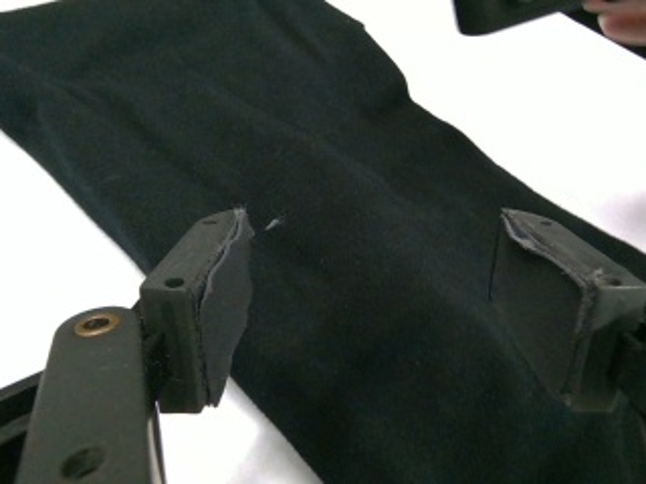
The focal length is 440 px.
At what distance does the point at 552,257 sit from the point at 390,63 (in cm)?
20.0

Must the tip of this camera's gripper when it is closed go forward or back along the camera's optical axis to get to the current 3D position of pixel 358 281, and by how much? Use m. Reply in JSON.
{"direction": "forward", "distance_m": 0.060}

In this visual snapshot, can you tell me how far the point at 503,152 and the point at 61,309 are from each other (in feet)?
0.743

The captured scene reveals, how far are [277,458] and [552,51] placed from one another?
0.347 m

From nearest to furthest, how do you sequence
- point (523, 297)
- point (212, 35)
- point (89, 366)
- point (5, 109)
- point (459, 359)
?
point (89, 366)
point (523, 297)
point (459, 359)
point (5, 109)
point (212, 35)

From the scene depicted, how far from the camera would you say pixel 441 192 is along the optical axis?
213 millimetres

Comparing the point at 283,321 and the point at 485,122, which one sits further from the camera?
the point at 485,122

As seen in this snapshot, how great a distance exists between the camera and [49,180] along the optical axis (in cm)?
18.1

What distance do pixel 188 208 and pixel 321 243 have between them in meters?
0.054

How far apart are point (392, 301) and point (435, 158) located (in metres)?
0.094

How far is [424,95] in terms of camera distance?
26.2cm

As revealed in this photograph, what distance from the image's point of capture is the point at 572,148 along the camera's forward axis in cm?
26.2

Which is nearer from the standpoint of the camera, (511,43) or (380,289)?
(380,289)

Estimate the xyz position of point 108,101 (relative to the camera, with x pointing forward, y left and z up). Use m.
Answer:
(0.196, 0.094, 0.061)

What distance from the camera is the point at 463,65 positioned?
0.953 ft

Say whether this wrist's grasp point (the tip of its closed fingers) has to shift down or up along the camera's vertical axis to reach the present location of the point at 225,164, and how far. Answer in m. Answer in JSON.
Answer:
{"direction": "up", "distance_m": 0.035}

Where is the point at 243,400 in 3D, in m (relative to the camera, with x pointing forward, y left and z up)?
(0.146, 0.026, -0.052)

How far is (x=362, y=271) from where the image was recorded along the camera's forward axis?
17.3 cm

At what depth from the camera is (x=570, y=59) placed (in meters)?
0.328

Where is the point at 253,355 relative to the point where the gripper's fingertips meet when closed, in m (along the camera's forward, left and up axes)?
(0.039, 0.039, -0.037)

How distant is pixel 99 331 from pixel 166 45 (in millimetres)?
197

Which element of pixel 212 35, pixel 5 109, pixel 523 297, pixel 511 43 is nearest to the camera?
pixel 523 297

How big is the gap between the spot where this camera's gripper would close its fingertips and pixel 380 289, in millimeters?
61

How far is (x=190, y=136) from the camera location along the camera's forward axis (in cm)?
19.5

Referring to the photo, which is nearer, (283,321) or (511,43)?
(283,321)

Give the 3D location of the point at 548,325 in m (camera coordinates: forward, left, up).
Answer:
(0.083, -0.044, -0.016)

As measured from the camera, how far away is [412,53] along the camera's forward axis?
287mm
